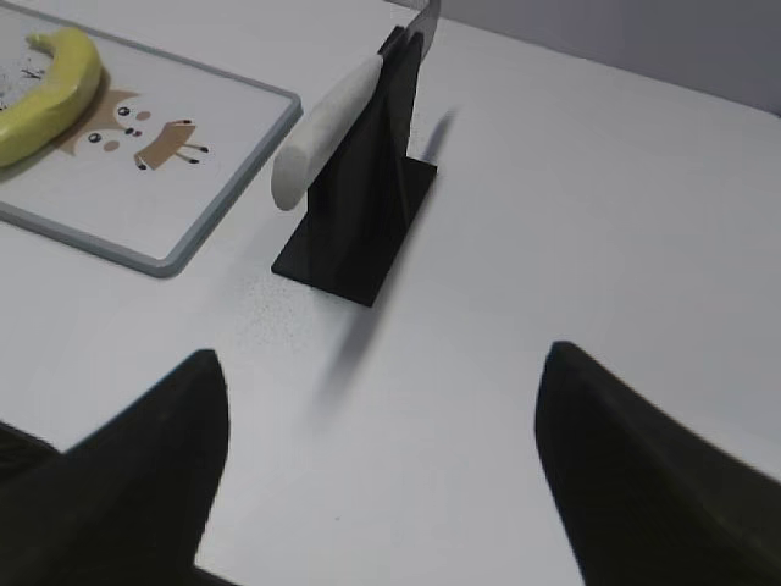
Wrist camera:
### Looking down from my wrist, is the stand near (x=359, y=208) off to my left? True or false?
true

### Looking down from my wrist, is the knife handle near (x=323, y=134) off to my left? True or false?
true

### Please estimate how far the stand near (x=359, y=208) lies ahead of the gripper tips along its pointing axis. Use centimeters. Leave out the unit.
28.3

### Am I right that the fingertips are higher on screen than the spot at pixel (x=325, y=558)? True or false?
true

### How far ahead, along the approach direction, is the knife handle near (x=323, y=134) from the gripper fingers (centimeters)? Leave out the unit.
20.4

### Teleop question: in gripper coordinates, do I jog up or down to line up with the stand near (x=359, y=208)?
down

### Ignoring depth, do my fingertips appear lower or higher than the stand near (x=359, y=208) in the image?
lower

